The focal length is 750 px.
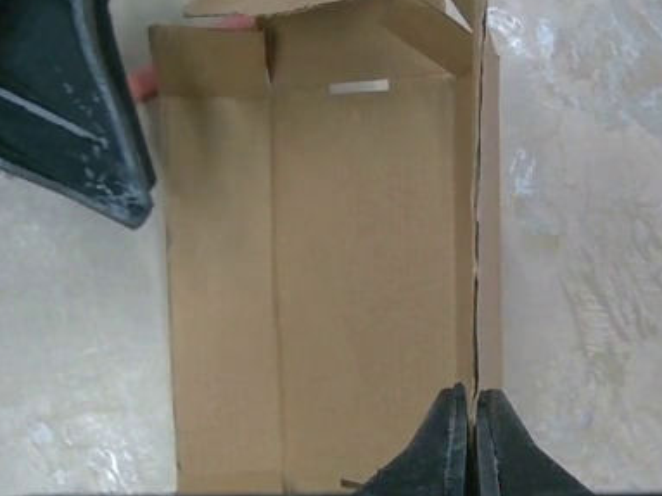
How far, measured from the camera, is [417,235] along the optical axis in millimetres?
340

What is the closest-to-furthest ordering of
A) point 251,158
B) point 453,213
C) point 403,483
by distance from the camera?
1. point 403,483
2. point 453,213
3. point 251,158

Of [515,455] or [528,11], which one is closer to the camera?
[515,455]

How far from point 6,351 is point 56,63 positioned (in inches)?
6.25

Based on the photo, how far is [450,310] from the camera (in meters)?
0.34

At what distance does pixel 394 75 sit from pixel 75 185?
0.14 meters

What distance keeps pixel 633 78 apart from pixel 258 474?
270 mm

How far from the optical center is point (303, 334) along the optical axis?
1.174ft

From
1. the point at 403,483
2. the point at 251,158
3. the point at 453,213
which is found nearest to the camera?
the point at 403,483

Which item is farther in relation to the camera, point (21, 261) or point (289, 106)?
point (21, 261)

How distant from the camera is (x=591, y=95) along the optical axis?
36.8 cm

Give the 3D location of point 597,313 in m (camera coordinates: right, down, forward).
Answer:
(0.132, 0.033, 0.358)

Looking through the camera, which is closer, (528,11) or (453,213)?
(453,213)

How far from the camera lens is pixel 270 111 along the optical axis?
359mm

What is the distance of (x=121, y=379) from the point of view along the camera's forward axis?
1.228ft

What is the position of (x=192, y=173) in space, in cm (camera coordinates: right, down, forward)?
(-6.2, -3.5, 36.9)

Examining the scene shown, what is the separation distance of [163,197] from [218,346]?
7.5 centimetres

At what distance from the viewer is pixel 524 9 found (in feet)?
1.23

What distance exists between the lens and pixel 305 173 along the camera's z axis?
1.168 ft

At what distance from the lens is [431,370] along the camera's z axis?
33.9cm

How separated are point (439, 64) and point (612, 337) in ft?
0.52

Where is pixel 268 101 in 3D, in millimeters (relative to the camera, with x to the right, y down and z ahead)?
(-27, -68, 358)

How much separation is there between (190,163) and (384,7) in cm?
11.9
